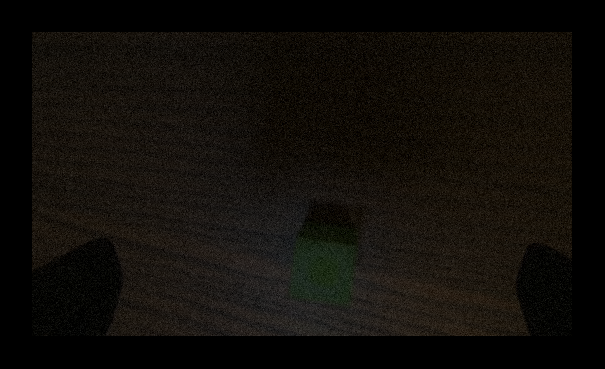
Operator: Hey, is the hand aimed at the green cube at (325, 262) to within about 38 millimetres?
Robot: No.
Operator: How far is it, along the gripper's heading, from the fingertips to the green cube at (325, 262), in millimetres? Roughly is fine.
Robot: 54 millimetres.
